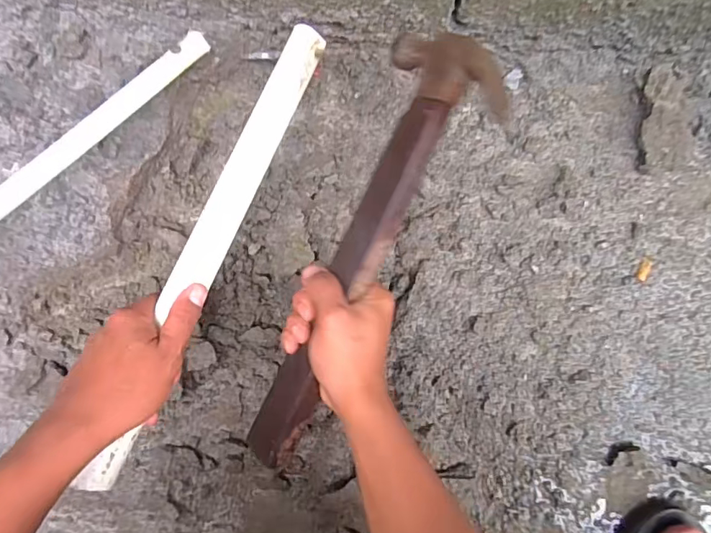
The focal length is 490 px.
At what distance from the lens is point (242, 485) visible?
0.51m

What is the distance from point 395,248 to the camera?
1.696 feet

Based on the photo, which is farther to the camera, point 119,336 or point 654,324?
point 654,324

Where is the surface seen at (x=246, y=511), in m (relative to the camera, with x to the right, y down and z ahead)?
(-0.113, 0.252, 0.508)

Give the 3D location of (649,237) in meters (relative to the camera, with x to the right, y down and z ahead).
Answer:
(0.310, -0.030, 0.523)

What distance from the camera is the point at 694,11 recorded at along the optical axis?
434 mm

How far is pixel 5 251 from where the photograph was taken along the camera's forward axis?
0.52 meters

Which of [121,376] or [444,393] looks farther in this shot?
[444,393]

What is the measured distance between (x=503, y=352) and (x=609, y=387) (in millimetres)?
113

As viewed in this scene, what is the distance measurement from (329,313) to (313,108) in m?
0.27

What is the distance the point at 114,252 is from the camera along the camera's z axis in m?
0.52

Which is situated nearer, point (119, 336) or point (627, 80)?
point (119, 336)

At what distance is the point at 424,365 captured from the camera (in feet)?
1.58

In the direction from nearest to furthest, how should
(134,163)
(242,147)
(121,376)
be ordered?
(121,376)
(242,147)
(134,163)

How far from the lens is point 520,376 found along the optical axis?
19.94 inches

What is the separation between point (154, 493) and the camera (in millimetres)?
510

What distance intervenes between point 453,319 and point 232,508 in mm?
301

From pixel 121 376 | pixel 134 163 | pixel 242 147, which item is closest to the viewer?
pixel 121 376

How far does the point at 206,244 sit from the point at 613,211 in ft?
1.37

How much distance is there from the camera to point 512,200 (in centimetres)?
52.2

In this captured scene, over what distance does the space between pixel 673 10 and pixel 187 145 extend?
475mm

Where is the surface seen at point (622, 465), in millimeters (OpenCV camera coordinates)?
(268, 200, 496)

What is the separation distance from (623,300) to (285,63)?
41.0cm
